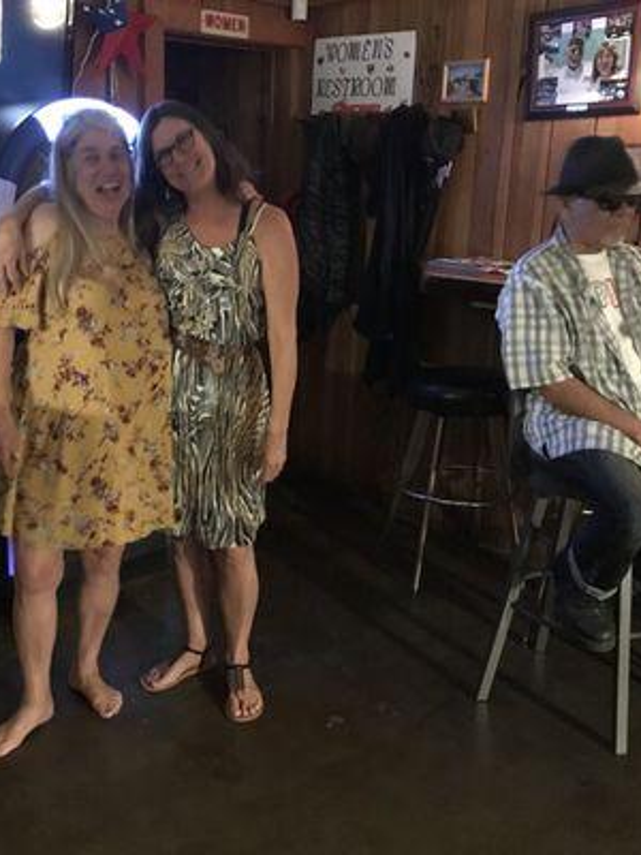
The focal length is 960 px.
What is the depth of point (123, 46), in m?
2.986
